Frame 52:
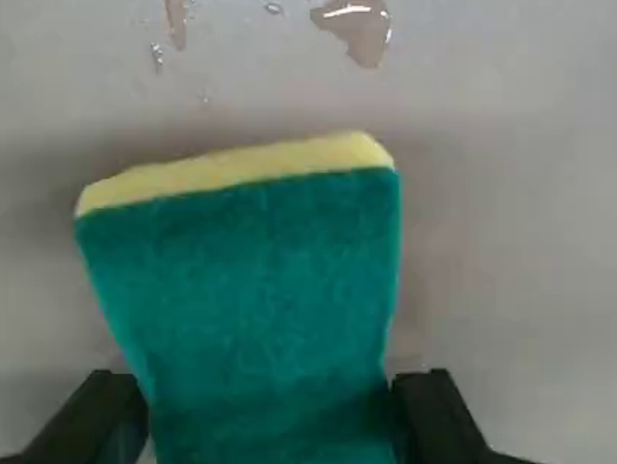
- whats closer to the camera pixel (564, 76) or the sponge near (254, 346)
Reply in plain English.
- The sponge near (254, 346), it seems.
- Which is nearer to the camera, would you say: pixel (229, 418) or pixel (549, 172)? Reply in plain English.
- Pixel (229, 418) is closer.
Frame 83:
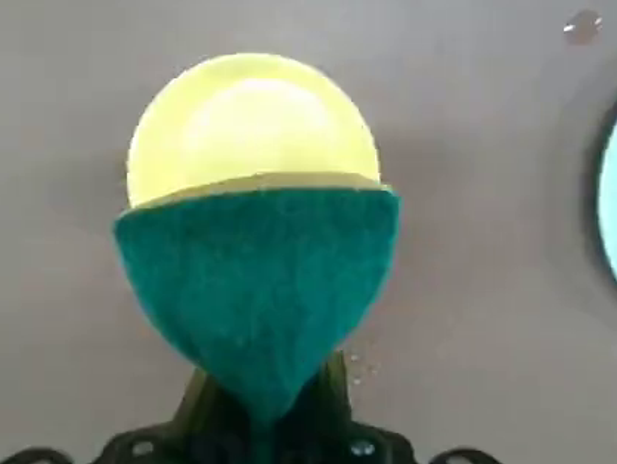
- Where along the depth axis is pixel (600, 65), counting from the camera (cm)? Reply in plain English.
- Close to 29.5 cm.
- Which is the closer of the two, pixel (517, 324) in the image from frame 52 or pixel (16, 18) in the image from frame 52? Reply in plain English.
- That would be pixel (16, 18) in the image from frame 52.
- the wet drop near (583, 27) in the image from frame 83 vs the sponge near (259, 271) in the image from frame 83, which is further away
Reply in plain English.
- Probably the wet drop.
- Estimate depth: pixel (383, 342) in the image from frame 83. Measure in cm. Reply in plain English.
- Pixel (383, 342) in the image from frame 83 sits about 33.6 cm away.
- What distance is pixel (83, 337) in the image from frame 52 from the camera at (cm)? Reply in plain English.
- 16.6 cm.
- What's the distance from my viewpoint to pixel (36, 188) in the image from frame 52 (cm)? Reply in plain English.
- 15.2 cm, roughly.
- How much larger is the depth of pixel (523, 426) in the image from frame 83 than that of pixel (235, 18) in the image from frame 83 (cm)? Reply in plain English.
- Approximately 5.7 cm.
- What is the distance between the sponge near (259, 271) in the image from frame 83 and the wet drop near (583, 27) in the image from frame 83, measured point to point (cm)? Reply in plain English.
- The distance is about 25.5 cm.
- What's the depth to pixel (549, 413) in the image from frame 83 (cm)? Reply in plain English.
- 34.6 cm, roughly.
